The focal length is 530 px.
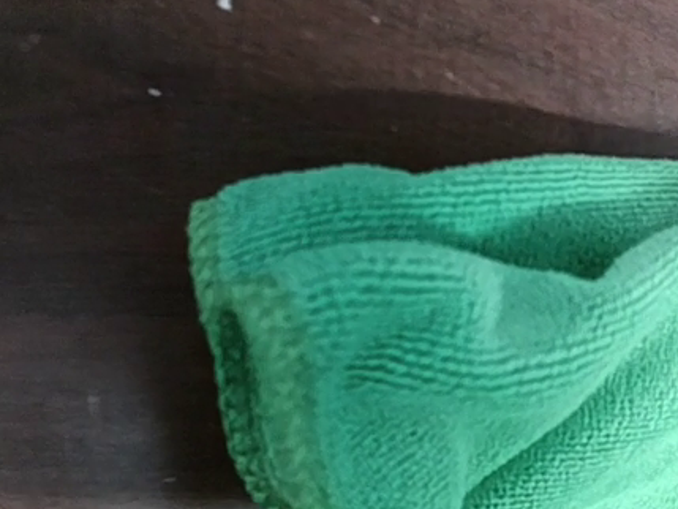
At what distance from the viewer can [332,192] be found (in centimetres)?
7.9

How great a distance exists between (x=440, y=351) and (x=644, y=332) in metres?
0.04

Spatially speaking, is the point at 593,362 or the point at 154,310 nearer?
the point at 593,362

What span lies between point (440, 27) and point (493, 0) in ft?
0.04

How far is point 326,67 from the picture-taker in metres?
0.10

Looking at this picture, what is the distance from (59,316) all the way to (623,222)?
111 millimetres

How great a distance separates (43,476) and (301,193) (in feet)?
0.29

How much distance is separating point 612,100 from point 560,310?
5.7cm

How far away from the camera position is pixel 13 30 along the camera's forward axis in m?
0.09

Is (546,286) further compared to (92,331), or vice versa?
(92,331)

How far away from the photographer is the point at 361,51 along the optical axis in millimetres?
96

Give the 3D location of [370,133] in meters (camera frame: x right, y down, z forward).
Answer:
(0.006, -0.023, 0.099)

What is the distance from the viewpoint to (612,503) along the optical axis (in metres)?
0.10

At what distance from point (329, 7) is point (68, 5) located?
5.1 centimetres

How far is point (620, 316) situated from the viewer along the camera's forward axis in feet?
0.26

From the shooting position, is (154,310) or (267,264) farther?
(154,310)

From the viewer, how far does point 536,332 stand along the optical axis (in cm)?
7.5

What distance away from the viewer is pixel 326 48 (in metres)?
0.10

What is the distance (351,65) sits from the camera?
0.10 m

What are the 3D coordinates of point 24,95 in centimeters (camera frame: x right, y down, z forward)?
(-6.1, -3.1, 8.9)

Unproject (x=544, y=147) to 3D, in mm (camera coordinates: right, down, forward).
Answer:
(43, -23, 104)
